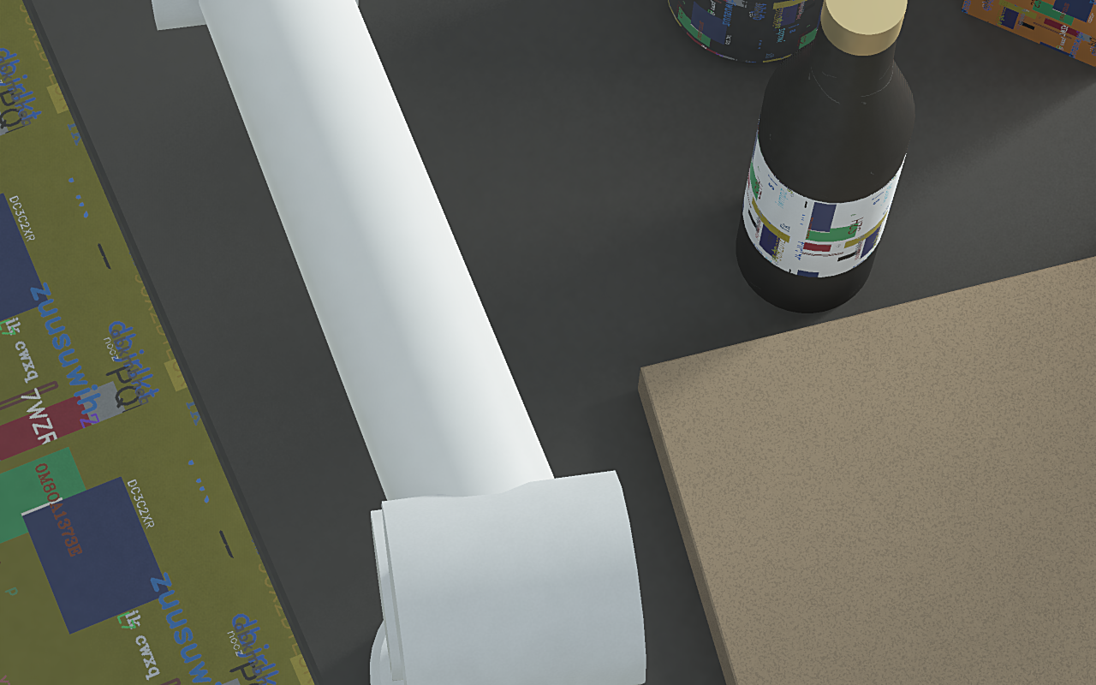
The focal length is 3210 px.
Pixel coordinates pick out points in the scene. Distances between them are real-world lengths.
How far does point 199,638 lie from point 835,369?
0.825m

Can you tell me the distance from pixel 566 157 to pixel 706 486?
17.3cm

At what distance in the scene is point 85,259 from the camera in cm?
216.2

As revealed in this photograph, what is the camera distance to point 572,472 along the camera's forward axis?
4.417ft

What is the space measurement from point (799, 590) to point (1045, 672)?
104mm

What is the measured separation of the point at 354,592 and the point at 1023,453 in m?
0.282

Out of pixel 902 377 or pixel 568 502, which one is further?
pixel 902 377

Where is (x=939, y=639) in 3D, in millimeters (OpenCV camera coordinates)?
(158, 120, 1296)

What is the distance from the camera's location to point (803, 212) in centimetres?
128.3

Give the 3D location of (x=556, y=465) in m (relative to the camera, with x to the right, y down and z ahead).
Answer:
(0.004, 0.052, 1.347)

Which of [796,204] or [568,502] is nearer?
[568,502]

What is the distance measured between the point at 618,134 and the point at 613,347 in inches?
3.95

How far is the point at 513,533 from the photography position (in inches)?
35.74

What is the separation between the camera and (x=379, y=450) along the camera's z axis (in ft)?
3.120

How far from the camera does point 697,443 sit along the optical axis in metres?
1.324

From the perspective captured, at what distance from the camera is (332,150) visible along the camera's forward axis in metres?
0.998

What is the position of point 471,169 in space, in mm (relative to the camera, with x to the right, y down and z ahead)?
(-33, -75, 1397)

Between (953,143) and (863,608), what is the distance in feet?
0.749

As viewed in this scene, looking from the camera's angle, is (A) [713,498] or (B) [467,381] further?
(A) [713,498]

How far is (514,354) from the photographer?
1.366 m

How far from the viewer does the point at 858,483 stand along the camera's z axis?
1.320 m
